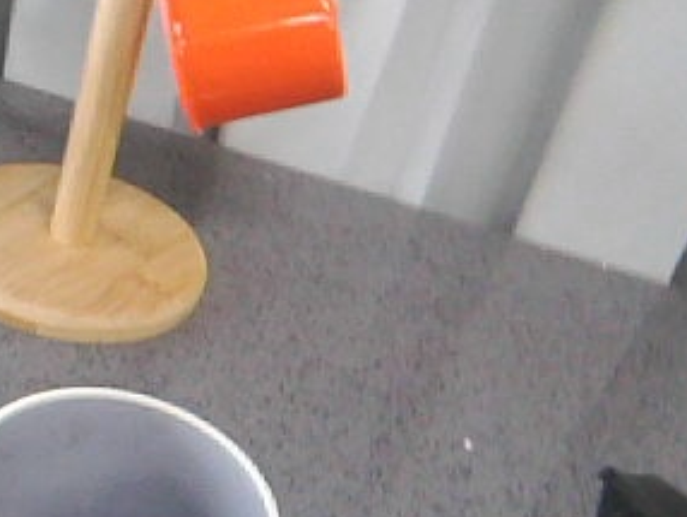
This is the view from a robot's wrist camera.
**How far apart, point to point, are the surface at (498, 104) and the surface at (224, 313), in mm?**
Best guess: 223 millimetres.

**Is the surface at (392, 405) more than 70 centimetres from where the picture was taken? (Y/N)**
N.

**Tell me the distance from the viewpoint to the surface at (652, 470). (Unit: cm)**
Its depth is about 55.1 centimetres.

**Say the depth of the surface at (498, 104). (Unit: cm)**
Somewhere near 67.7 centimetres.

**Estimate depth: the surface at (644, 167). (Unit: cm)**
Looks like 67.1 centimetres.

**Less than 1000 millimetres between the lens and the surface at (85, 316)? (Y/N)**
Y.

